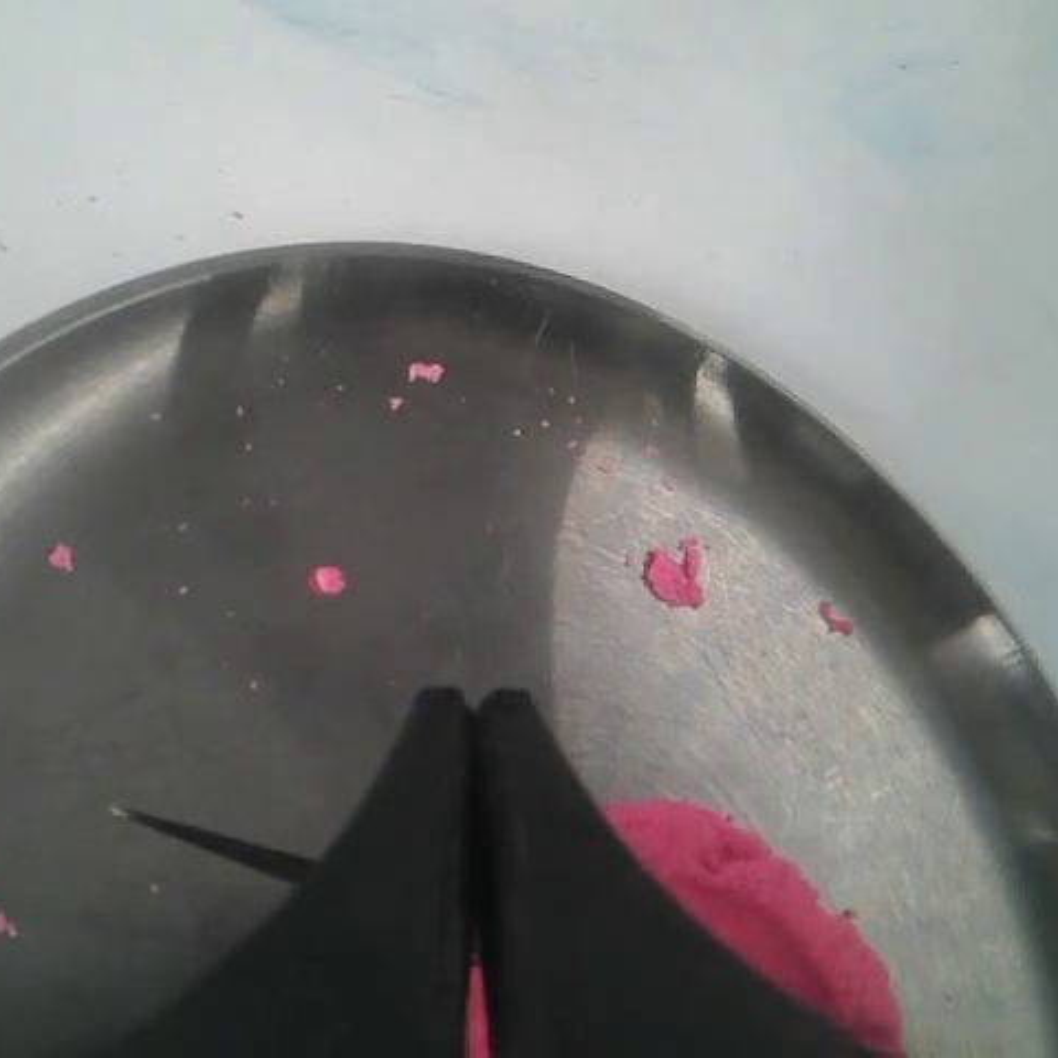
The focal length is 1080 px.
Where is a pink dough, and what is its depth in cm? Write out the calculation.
Location: (721, 871)
Edge pixels: (638, 803), (901, 1022)
Size in pixels = √((901 − 638)² + (1022 − 803)²) = 342 px
Real size ≈ 4.6 cm
Distance from the camera = focal length × real size / size in pixels = 1080 × 4.6 / 342 = 14.5 cm
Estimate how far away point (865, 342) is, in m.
0.300
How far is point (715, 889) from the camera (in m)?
0.150
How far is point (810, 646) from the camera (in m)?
0.230
